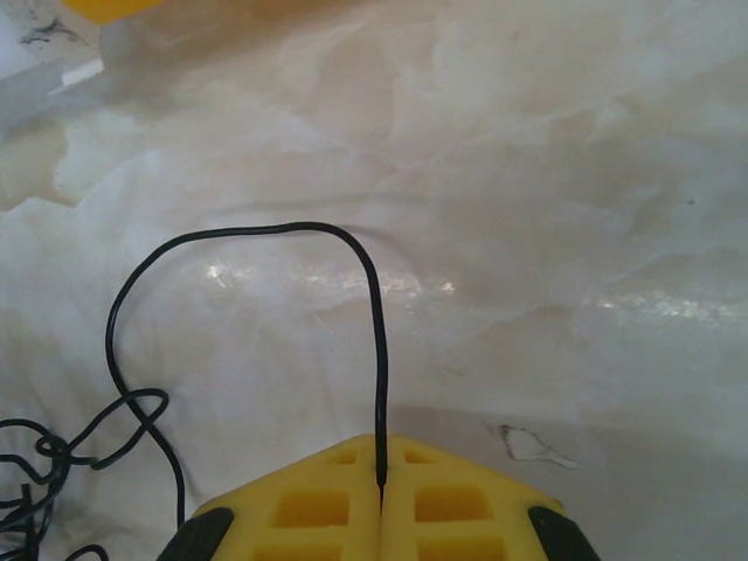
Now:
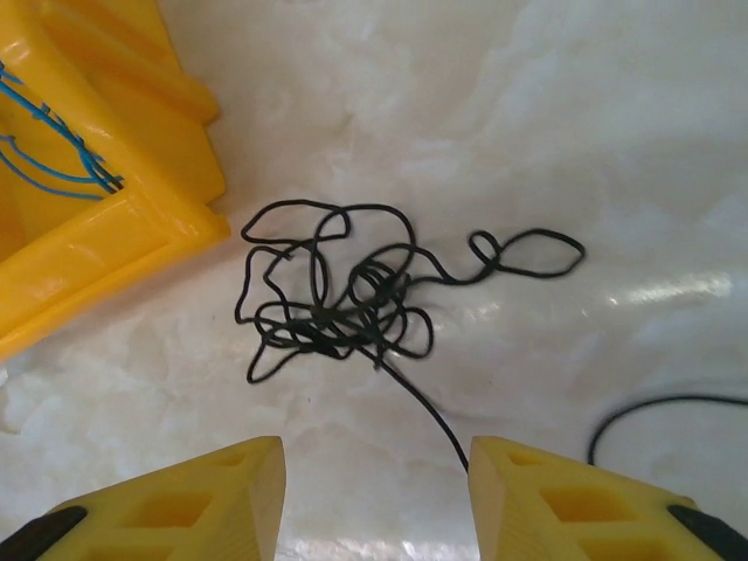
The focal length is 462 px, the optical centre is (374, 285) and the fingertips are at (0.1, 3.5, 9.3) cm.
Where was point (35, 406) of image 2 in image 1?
[114, 165]
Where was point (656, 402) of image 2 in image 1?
out of view
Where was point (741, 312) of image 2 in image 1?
out of view
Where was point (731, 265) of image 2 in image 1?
out of view
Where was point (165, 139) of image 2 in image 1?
out of view
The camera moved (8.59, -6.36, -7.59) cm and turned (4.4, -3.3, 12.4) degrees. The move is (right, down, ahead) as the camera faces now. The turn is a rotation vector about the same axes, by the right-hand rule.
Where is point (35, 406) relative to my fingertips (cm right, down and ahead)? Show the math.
In image 1: (114, 165)
Lens distortion: small
Without the rotation = (114, 165) rotated by (-4.4, 3.3, -12.4) degrees = (136, 258)
Disparity in y = 258 - 406 = -148 px
Pixels from centre = 258 - 285 = -27 px
Depth = (focal length × move down - pixels from centre × move ahead) / disparity = (462 × (-6.36) - (-27) × (-7.59)) / (-148) = (-2938.32 - 204.93) / (-148) = -3143.25 / (-148) = 21.2 cm
Right of the camera ≈ -15.8 cm
Down from the camera ≈ 5.6 cm
From the fingertips = (right, down, depth) - fingertips = (-15.8, 5.6, 21.2) - (0.1, 3.5, 9.3) = (-15.9, 2.1, 11.9) cm
Between the fingers? no
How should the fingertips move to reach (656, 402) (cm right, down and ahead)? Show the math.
In image 1: out of view, so can't triangulate
Depth by eye ≈ 12.8 cm
Right of the camera = (x - centre x) × depth / focal length = (656 - 374) × 12.8 / 462 = 7.8 cm
Down from the camera = (y - centre y) × depth / focal length = (402 - 285) × 12.8 / 462 = 3.2 cm
From the fingertips = (right, down, depth) - fingertips = (7.8, 3.2, 12.8) - (0.1, 3.5, 9.3) = (7.7, -0.3, 3.5) cm
Between the fingers? no
